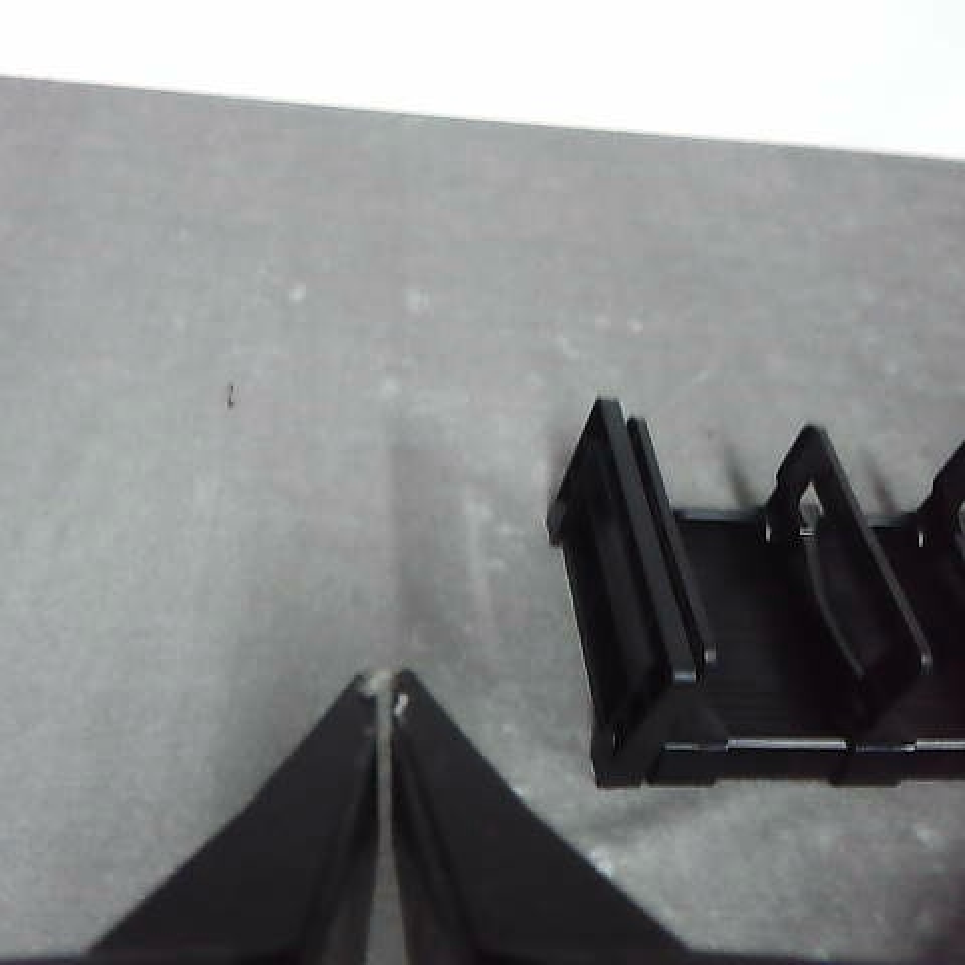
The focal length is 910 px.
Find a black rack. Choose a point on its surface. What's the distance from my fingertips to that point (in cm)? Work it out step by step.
Where the fingertips would meet: at (392, 702), depth: about 12.3 cm
Black rack: at (787, 638), depth: about 37.3 cm
Ahead = object depth - fingertip depth = 37.3 - 12.3 = 25.0 cm
Right of the fingertips: about 16.2 cm
Down from the fingertips: about 3.3 cm
Straight-line distance = sqrt(ahead^2 + right^2 + down^2) = sqrt(25.0^2 + 16.2^2 + 3.3^2) = 30.0 cm
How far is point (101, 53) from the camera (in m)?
0.598
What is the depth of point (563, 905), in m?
0.072
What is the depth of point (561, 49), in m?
0.599
